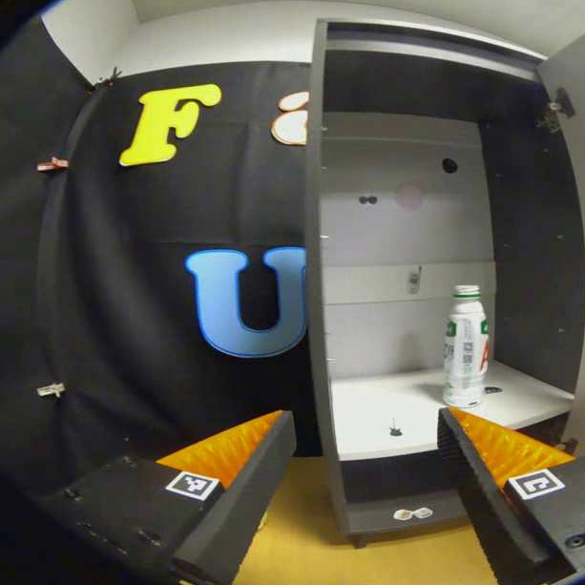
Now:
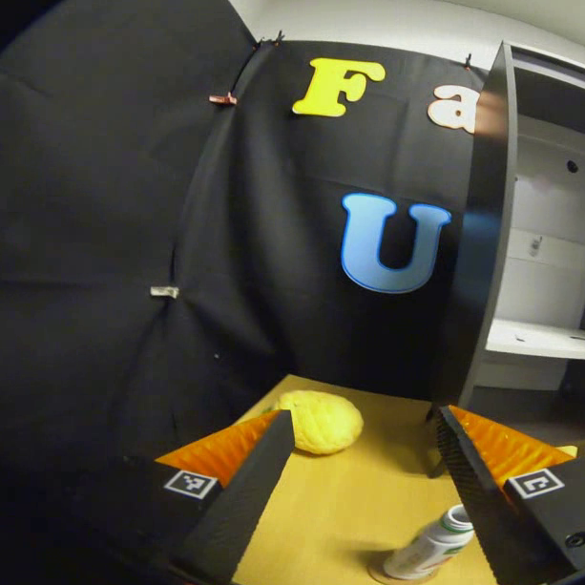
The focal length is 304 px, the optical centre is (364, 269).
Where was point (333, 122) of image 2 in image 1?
[165, 168]
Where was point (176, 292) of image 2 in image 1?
[60, 389]
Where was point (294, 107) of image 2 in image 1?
[121, 158]
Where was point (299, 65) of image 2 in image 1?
[127, 105]
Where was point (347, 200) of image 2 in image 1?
[191, 262]
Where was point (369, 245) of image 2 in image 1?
[227, 308]
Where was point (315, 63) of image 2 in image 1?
[144, 99]
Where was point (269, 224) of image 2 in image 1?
[119, 302]
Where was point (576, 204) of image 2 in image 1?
[462, 214]
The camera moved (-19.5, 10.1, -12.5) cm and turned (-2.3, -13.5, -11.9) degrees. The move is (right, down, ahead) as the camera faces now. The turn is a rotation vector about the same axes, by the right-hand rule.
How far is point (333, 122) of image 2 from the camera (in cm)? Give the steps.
Match in image 1: (165, 168)
Lens distortion: too large to triangulate
Depth ≈ 82.8 cm
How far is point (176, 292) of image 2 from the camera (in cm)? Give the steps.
Match in image 1: (60, 389)
Lens distortion: too large to triangulate
Depth ≈ 77.3 cm
